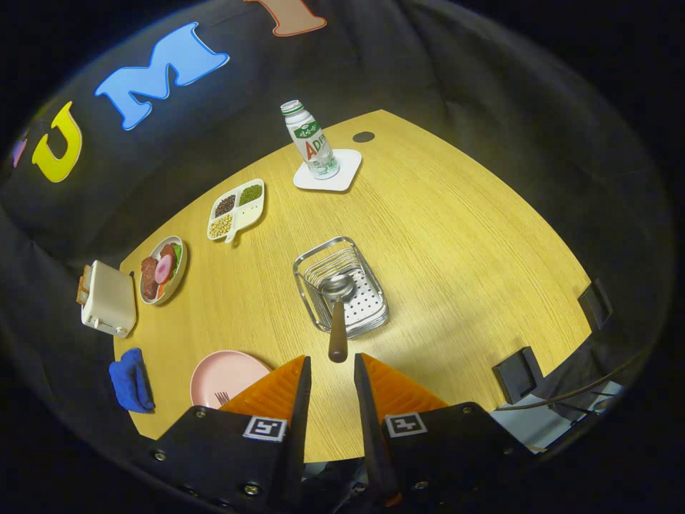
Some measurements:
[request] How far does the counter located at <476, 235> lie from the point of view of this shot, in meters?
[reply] 0.314
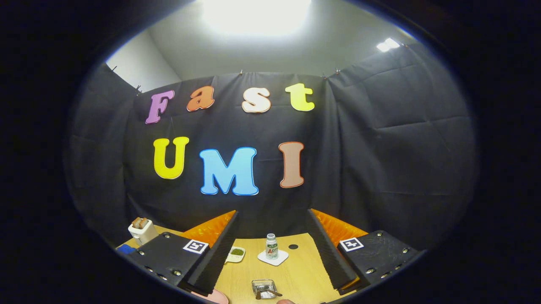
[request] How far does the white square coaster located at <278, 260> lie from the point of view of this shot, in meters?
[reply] 0.488
